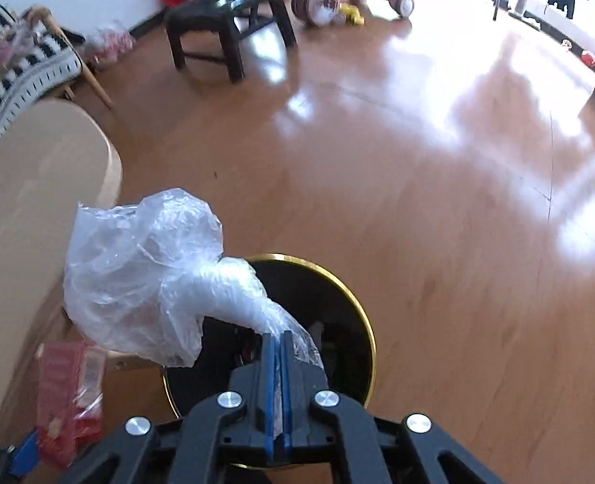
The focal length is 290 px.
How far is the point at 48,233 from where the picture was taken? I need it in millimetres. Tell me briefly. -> The point at 48,233 appears at a camera distance of 174 millimetres.
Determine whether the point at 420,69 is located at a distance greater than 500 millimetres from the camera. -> yes
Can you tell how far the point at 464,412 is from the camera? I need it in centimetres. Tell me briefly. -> Measured from the camera, the point at 464,412 is 46.0 centimetres away.
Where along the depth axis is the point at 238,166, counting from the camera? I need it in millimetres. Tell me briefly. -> The point at 238,166 is at a depth of 778 millimetres.
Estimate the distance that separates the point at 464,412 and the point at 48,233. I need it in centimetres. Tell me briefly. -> Between the point at 464,412 and the point at 48,233, the distance is 71.9 centimetres.
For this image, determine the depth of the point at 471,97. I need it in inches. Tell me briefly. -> The camera sees the point at 471,97 at a depth of 33.7 inches.
